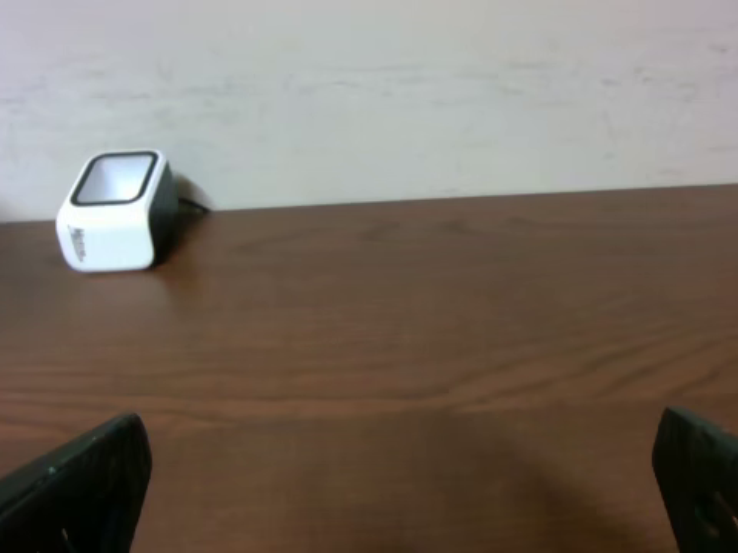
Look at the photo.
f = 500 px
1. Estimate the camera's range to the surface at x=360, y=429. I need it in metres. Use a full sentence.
Relative to the camera, the surface at x=360, y=429 sits at a depth of 0.305 metres.
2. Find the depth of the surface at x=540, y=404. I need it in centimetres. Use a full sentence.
The surface at x=540, y=404 is at a depth of 30.9 centimetres.
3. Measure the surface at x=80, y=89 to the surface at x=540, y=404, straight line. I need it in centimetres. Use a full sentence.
The estimated distance from the surface at x=540, y=404 to the surface at x=80, y=89 is 54.0 centimetres.
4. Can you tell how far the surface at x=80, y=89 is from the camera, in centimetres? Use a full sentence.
The camera is separated from the surface at x=80, y=89 by 53.1 centimetres.
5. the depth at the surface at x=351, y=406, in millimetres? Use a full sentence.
From the viewpoint of this photo, the surface at x=351, y=406 is 322 millimetres away.
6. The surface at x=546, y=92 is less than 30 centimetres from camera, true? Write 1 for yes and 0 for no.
0
